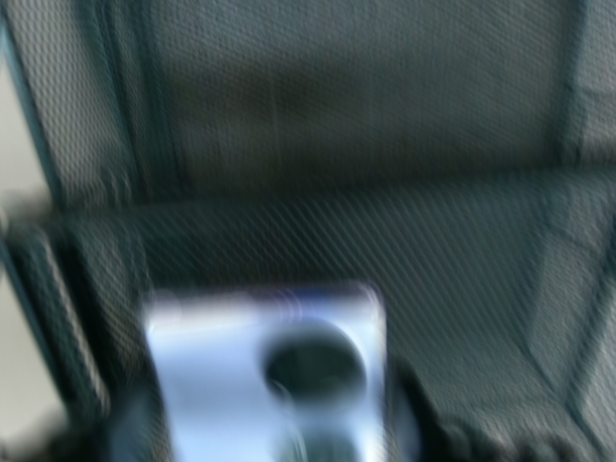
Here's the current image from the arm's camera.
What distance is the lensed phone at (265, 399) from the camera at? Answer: about 13.8 centimetres
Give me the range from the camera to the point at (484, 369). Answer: about 32.8 centimetres
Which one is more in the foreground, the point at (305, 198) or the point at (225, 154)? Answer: the point at (305, 198)
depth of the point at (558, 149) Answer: about 26.7 centimetres
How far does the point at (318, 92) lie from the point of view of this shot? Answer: about 24.3 centimetres
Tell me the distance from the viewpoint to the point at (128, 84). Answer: about 21.4 centimetres
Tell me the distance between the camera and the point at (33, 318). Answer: about 11.9 centimetres
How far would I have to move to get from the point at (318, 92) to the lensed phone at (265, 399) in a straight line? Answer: about 17.2 centimetres
